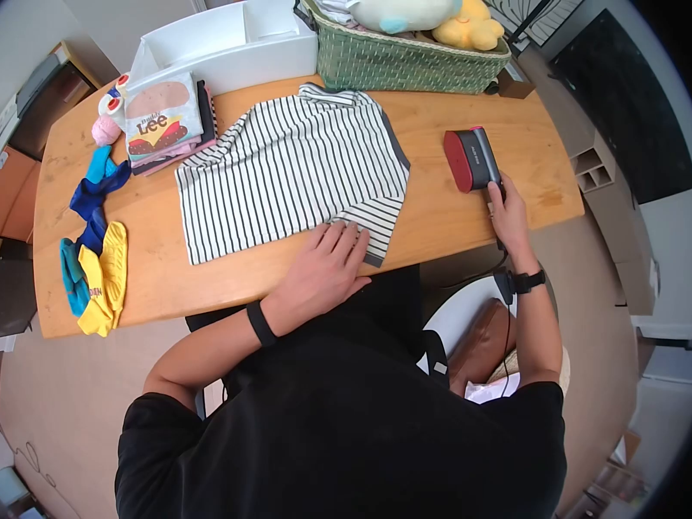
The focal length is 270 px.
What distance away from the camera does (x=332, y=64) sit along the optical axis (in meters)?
0.377

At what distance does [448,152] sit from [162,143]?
516mm

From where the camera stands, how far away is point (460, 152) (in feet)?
1.372

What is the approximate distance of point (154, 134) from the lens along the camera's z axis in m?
0.317

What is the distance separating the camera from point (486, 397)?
26.80 inches

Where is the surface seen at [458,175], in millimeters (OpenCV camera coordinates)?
(215, -157, 454)

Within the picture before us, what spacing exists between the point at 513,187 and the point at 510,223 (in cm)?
7.6

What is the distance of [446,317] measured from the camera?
87.2 cm

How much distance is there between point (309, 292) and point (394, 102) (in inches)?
16.36

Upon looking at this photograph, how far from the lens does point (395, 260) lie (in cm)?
45.1

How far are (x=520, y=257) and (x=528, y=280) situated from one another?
0.042 meters

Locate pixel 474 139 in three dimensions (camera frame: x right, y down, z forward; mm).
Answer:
(244, -220, 417)

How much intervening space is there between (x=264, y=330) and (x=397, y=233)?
26.8 centimetres

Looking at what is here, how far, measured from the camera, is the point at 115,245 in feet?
1.175

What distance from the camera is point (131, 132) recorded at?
0.985ft

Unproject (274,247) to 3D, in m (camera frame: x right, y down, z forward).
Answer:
(-0.114, -0.019, 0.414)

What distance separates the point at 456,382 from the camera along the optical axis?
0.753 meters

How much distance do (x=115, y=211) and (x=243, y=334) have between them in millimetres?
364

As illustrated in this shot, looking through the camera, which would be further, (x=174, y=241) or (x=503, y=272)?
(x=503, y=272)
